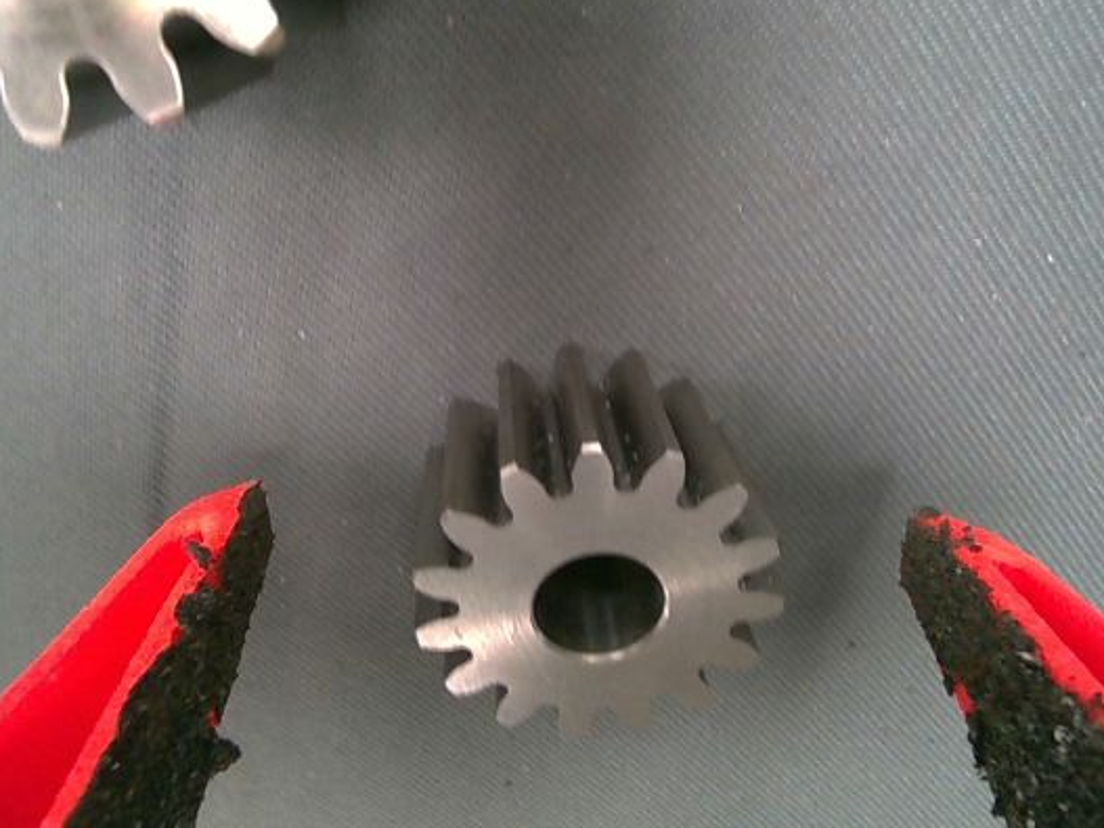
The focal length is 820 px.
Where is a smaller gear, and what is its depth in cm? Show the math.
Position in the image: (598, 550)
Edge pixels: (422, 547), (772, 533)
Size in the image = sqrt((772 - 422)**2 + (547 - 533)**2) = 350 px
True size ~ 3.9 cm
Distance = focal length * true size / size in the image = 820 * 3.9 / 350 = 9.1 cm
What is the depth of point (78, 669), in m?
0.067
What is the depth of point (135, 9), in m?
0.061
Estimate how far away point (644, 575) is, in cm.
9.7
